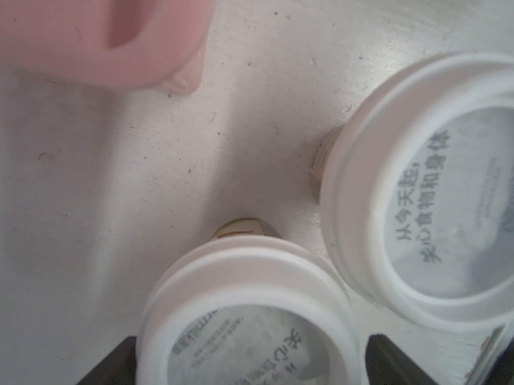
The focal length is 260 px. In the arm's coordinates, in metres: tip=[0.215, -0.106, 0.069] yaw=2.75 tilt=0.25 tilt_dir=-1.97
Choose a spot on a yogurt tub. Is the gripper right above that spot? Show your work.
Yogurt tub: at (450, 176)
Going straight down, the gripper lands at: (241, 340)
Gap right in the picture ≈ 0.055 m
Gap up in the picture ≈ 0.060 m
Picture right, in the arm's axes = (cos(yaw), sin(yaw)) = (cos(2.75), sin(2.75)) = (-0.924, 0.382)
Picture up, in the arm's axes = (-sin(yaw), cos(yaw)) = (-0.382, -0.924)
Move = gap right · picture right + gap up · picture up = 0.055 · (-0.924, 0.382) + 0.060 · (-0.382, -0.924) = (-0.074, -0.034) m
Target = tip + move = (0.215, -0.106) + (-0.074, -0.034) = (0.141, -0.140) m
Length of the move = √((-0.074)² + (-0.034)²) = 0.081 m
Lined up (within 0.02 m)? 0.081 ≥ 0.02, so no
